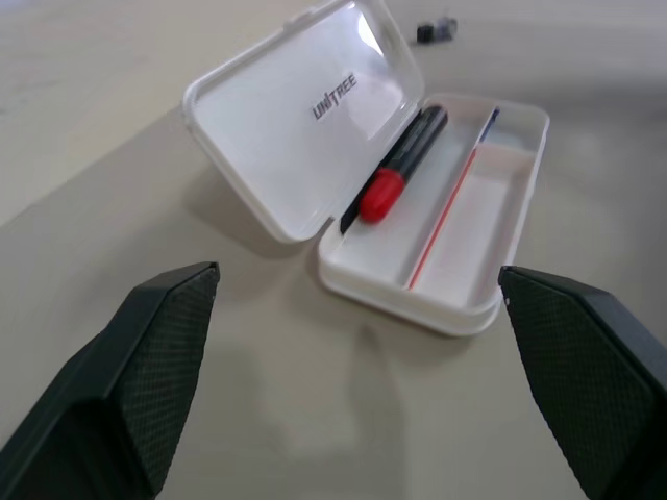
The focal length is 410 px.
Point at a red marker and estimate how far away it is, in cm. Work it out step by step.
Location: (390, 181)
Edges: (389, 155), (414, 171)
Size in the image = √((414 - 389)² + (171 - 155)²) = 30 px
Physical size ≈ 1.8 cm
Distance from the camera = focal length · physical size / size in the image = 410 · 1.8 / 30 = 24.6 cm
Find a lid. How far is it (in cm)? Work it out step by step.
Location: (297, 119)
Edges: (268, 38), (362, 184)
Size in the image = √((362 - 268)² + (184 - 38)²) = 174 px
Physical size ≈ 8.9 cm
Distance from the camera = focal length · physical size / size in the image = 410 · 8.9 / 174 = 21.0 cm
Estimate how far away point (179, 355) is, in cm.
7.6
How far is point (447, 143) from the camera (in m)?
0.30
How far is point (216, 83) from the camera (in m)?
0.18
